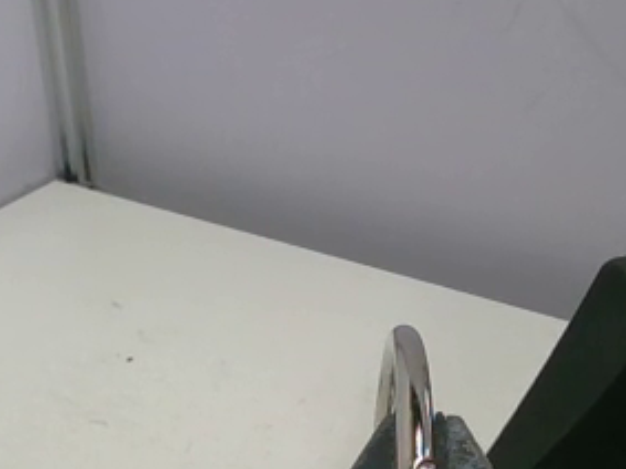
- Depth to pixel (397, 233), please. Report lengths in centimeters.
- It's about 85.0 centimeters away.
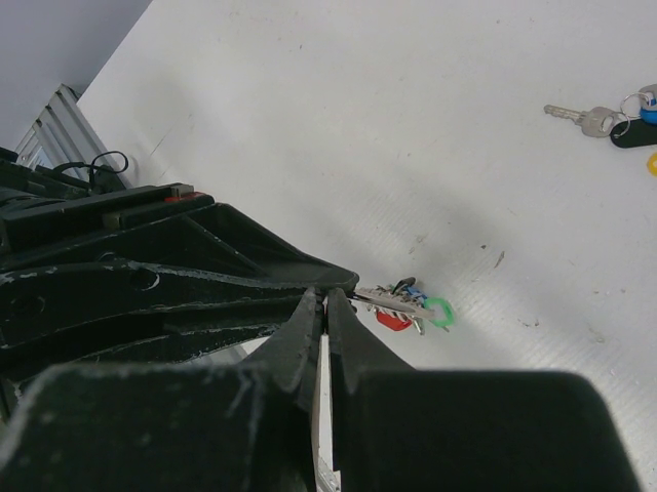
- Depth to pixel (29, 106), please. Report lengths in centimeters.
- It's about 64.0 centimeters away.
